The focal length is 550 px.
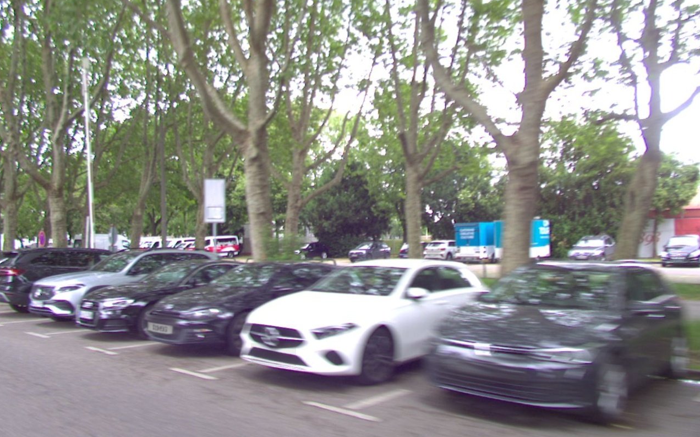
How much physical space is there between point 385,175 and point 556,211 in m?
13.0

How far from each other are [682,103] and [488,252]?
19.3 metres

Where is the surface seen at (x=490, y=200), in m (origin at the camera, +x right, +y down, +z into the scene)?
(10.07, -1.26, 39.33)

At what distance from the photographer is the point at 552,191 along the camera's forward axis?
1428 inches

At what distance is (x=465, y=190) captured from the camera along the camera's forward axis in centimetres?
3903

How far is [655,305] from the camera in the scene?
529cm

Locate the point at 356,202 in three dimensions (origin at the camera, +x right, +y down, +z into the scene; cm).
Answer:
(63, -134, 4760)

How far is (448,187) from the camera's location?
40.2m

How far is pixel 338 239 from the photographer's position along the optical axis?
49.1 m

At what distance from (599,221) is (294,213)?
2048 cm

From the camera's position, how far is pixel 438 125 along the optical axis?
71.5 ft

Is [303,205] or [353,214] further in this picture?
[353,214]

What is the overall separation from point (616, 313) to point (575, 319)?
712 mm

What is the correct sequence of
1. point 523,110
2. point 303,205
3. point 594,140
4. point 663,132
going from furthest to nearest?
point 303,205 → point 594,140 → point 663,132 → point 523,110

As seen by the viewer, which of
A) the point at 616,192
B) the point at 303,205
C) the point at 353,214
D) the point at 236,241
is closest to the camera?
the point at 303,205

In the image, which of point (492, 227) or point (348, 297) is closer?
point (348, 297)

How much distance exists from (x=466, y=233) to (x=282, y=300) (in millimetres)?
29463

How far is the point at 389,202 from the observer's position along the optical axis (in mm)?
46048

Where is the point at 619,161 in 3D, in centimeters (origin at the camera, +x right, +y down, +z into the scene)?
(1662, -338, 3396)

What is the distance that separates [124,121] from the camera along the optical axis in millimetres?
45675

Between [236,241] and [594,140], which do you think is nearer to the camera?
[594,140]

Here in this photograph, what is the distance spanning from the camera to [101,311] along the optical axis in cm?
934

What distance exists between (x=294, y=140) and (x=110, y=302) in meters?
20.0
